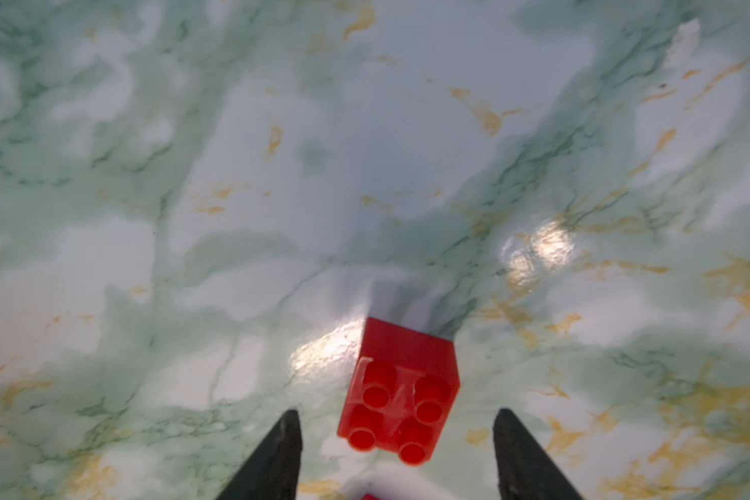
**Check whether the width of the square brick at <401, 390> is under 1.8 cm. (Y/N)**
N.

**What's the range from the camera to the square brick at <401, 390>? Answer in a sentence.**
The estimated depth of the square brick at <401, 390> from the camera is 10.2 cm.

